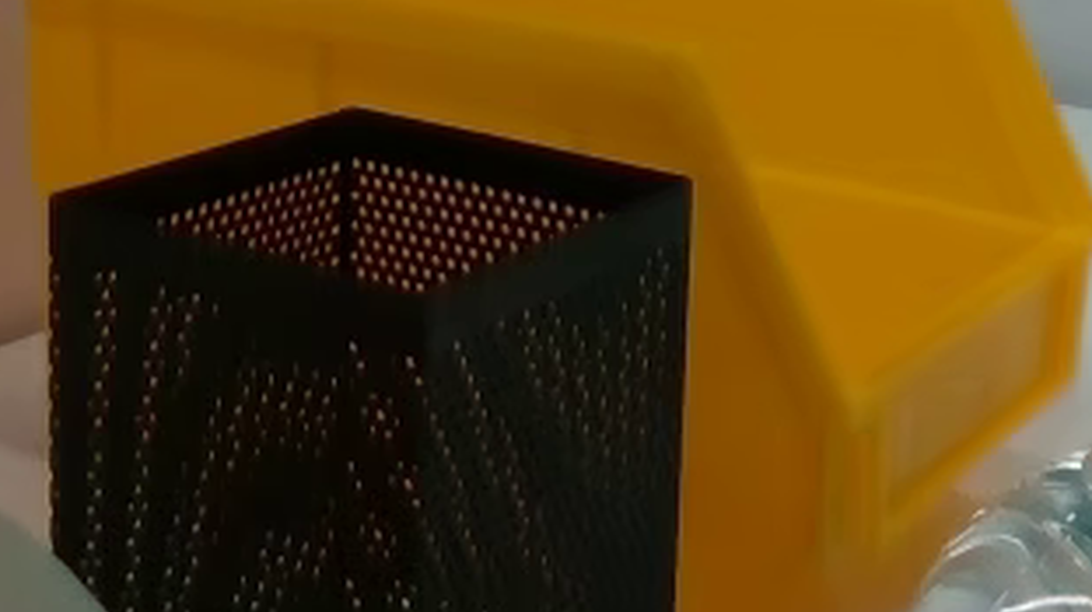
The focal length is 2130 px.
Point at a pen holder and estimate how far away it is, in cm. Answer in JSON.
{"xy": [372, 351], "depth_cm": 28.3}
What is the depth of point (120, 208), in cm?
32.5
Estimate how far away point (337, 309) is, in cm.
28.5
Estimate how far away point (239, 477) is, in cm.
30.0
